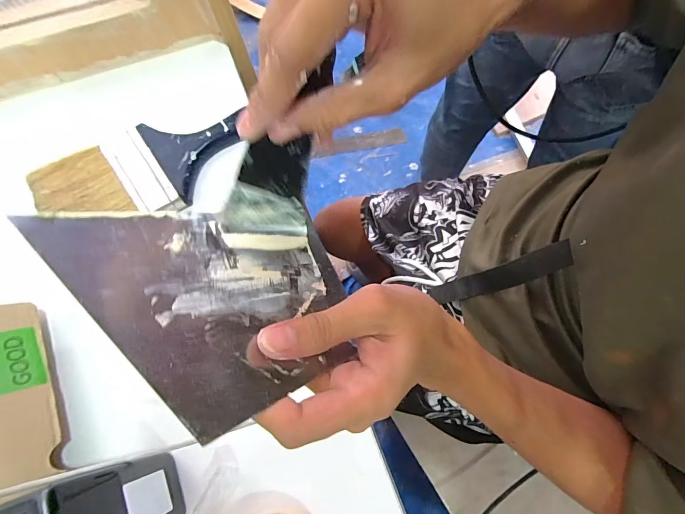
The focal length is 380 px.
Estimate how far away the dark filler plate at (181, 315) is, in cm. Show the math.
Edges: (9, 218), (352, 350)
Physical size ≈ 17.5 cm
Apparent size = √((352 − 9)² + (350 − 218)²) = 368 px
Distance = focal length × physical size ÷ apparent size = 380 × 17.5 ÷ 368 = 18.1 cm
